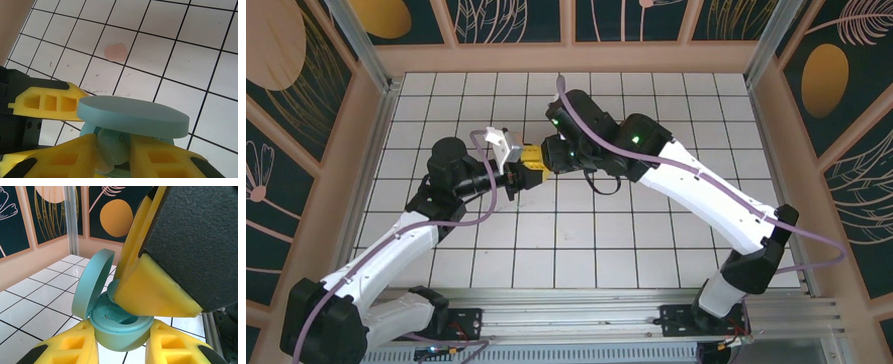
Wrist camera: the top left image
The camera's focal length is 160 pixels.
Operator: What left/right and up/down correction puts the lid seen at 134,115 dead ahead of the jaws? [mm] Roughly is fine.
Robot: 9 millimeters right and 25 millimeters up
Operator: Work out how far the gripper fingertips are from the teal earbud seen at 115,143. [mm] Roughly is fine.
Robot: 9 millimeters
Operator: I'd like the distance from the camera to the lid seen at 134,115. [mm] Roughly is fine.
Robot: 75 millimeters
